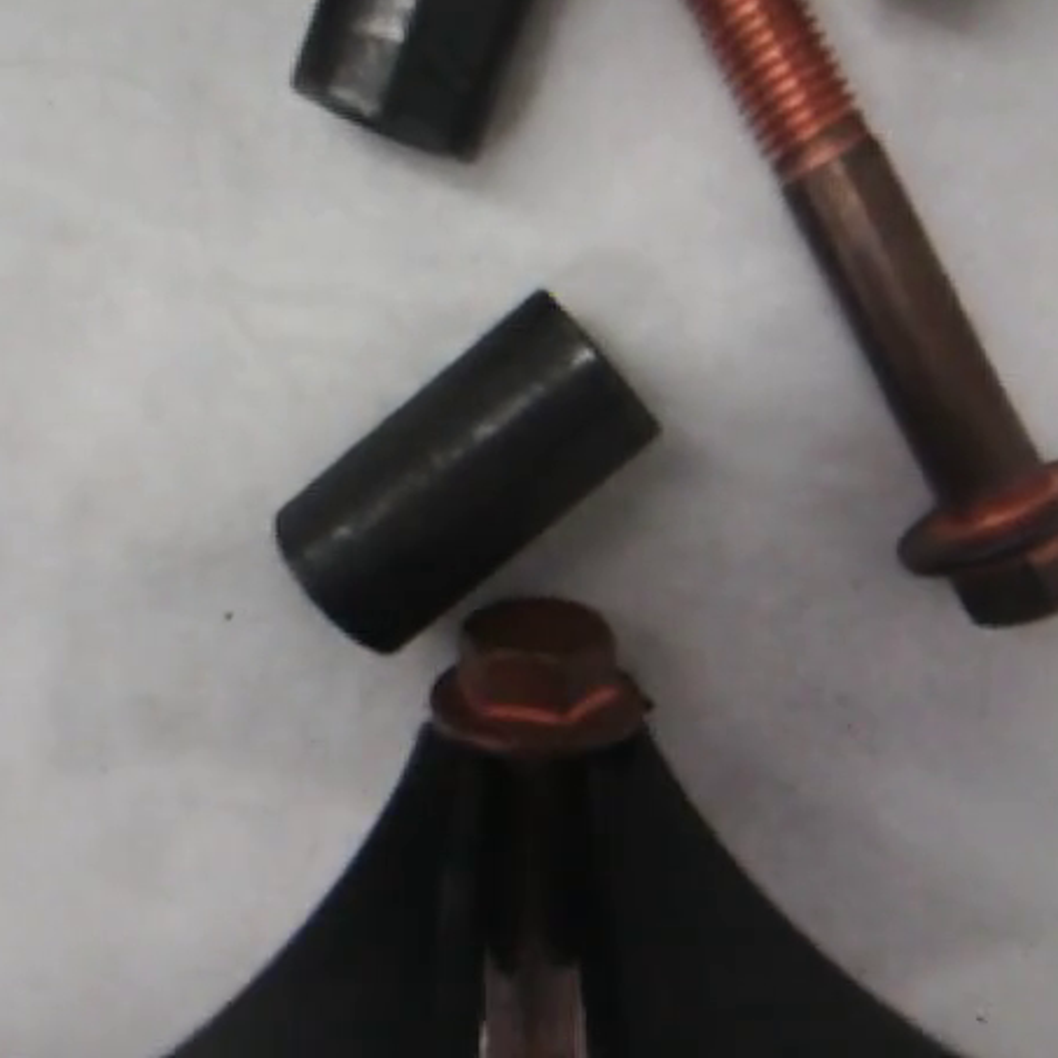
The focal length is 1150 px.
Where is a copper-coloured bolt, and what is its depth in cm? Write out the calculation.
Location: (536, 690)
Edge pixels: (444, 677), (627, 677)
Apparent span = 627 - 444 = 183 px
True span: about 1.7 cm
Depth = focal length * true span / apparent span = 1150 * 1.7 / 183 = 10.7 cm
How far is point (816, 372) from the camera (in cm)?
11.5
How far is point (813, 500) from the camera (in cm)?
11.7
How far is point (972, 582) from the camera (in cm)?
10.4
